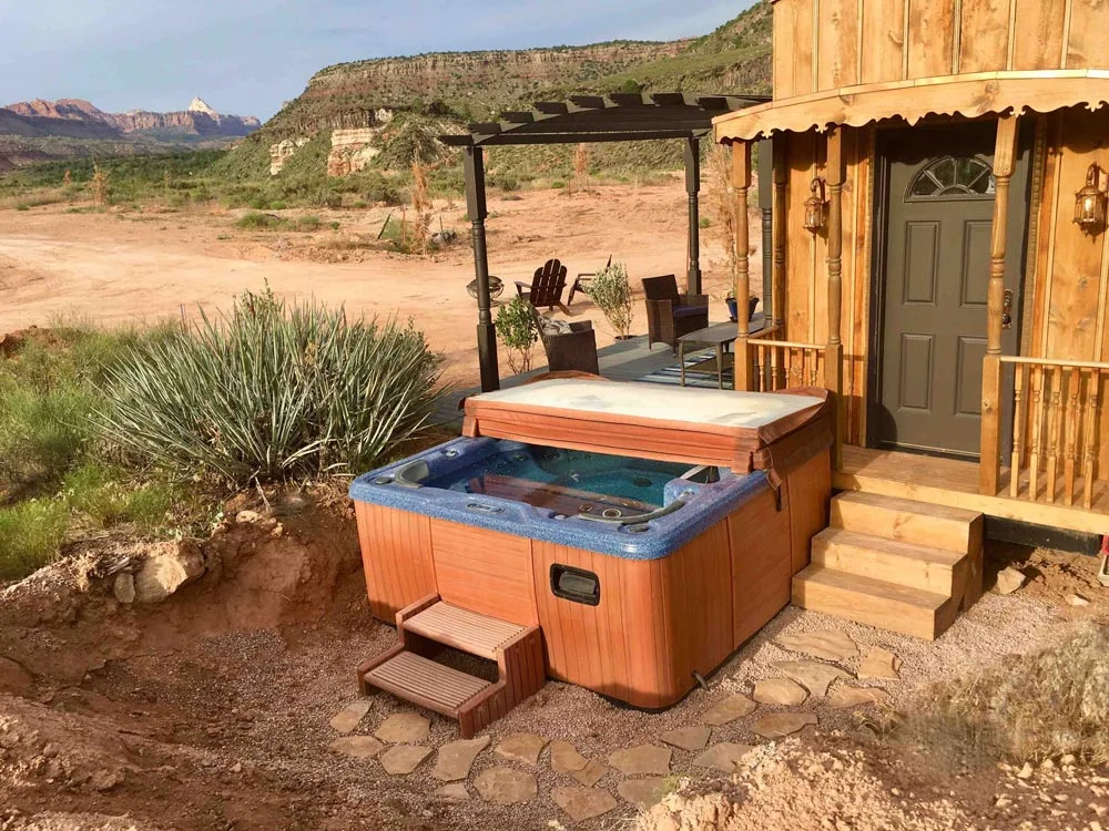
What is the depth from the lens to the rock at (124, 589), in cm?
495.3
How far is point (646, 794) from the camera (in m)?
3.65
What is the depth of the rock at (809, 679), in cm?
446.5
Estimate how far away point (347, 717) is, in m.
4.42
